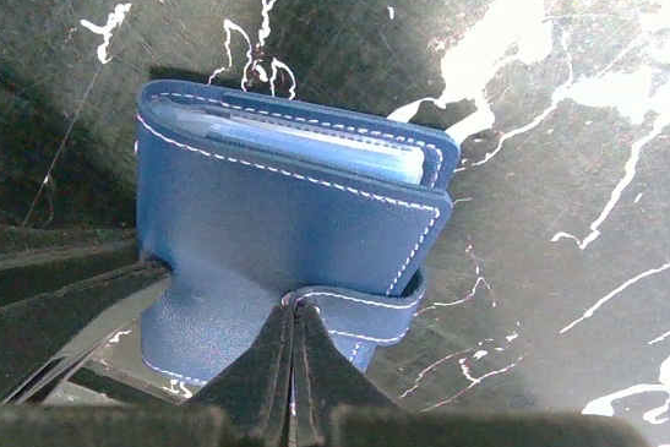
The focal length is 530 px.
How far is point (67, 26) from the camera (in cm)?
11.8
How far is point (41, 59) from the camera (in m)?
0.124
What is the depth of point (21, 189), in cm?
15.3
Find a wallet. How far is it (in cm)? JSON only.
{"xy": [293, 200], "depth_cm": 12.8}
